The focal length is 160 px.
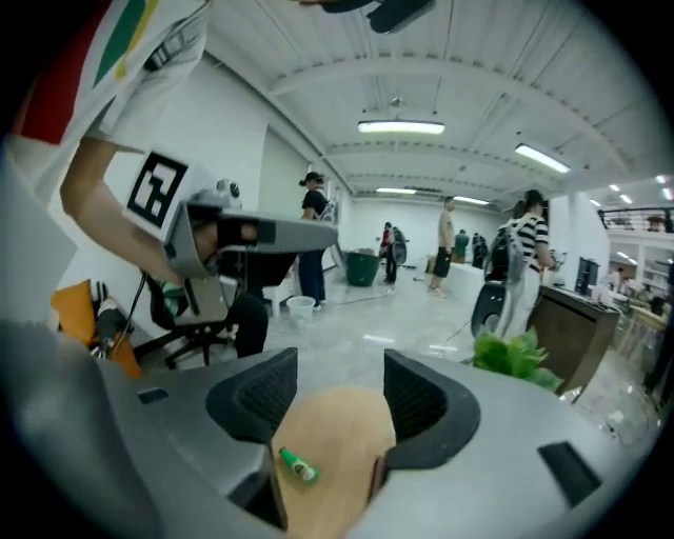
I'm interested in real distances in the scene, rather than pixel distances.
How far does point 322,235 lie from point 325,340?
140.9cm

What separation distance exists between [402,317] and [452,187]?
4.321 meters

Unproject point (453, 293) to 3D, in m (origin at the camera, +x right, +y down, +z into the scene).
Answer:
(2.338, 0.443, 2.838)

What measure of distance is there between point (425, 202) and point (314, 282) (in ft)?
16.407

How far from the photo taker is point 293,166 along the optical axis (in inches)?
108.86

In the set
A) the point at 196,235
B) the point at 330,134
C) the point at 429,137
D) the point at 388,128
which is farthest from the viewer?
the point at 330,134

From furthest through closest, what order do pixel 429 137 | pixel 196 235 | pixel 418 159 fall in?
pixel 418 159
pixel 429 137
pixel 196 235

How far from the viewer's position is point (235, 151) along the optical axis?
1493 mm

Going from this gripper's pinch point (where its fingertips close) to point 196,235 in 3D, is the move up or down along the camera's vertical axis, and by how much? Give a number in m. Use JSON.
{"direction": "up", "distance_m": 0.082}

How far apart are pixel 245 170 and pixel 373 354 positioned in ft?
8.459

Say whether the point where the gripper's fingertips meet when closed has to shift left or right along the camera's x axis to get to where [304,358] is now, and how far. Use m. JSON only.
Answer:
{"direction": "left", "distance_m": 0.258}

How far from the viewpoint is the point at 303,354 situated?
117.9 cm

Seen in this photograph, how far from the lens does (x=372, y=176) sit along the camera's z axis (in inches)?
170.28

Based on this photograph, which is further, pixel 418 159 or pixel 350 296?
pixel 418 159

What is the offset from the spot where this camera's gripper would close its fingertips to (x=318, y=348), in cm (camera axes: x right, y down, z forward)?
(-16.6, 60.4, 116.0)

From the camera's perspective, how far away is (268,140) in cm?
206.3

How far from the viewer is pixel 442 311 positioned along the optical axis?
6.918 ft

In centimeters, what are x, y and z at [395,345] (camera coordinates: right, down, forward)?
(52.2, 68.8, 135.3)

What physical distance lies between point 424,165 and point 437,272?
8.506ft

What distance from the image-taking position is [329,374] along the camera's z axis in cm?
100.4

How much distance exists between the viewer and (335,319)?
1.787 m

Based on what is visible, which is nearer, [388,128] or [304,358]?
[304,358]

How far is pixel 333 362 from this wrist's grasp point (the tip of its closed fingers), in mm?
1199

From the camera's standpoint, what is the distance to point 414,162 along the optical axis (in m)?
3.131

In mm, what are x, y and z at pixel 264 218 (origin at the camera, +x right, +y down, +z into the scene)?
(-59, -42, 116)

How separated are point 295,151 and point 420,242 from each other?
4.670 m
